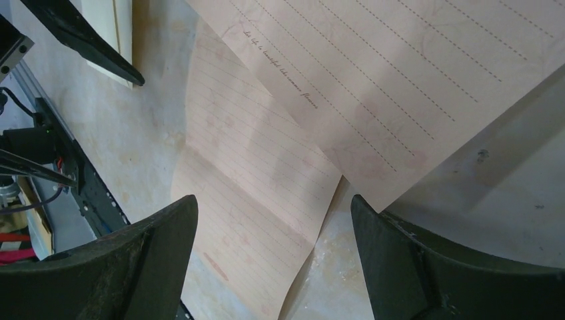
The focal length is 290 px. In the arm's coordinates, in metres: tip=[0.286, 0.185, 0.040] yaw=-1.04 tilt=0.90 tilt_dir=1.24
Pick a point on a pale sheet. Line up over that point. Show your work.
Pale sheet: at (260, 176)
Going straight down, the gripper lands at: (307, 187)
Gap right in the picture: about -0.039 m
Gap up in the picture: about -0.001 m
Picture right, in the arm's axes = (cos(yaw), sin(yaw)) = (cos(-1.04), sin(-1.04)) = (0.506, -0.862)
Picture up, in the arm's axes = (-sin(yaw), cos(yaw)) = (0.862, 0.506)
Move = gap right * picture right + gap up * picture up = -0.039 * (0.506, -0.862) + (-0.001) * (0.862, 0.506) = (-0.021, 0.033) m
New position = tip + move = (0.286, 0.185) + (-0.021, 0.033) = (0.265, 0.218) m
Length of the move = sqrt((-0.021)^2 + 0.033^2) = 0.039 m
Lined up before moving (within 0.02 m)? 0.039 >= 0.02, so no
